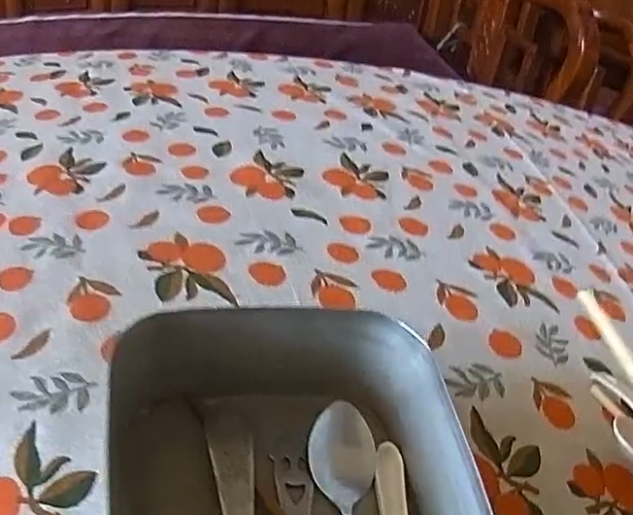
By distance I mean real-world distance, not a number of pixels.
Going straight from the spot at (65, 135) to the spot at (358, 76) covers 0.325 m.
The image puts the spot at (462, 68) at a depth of 1.112 m.
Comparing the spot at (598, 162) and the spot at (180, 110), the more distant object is the spot at (598, 162).
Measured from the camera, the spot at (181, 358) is 0.231 m away.
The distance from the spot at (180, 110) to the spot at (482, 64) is 0.741 m.
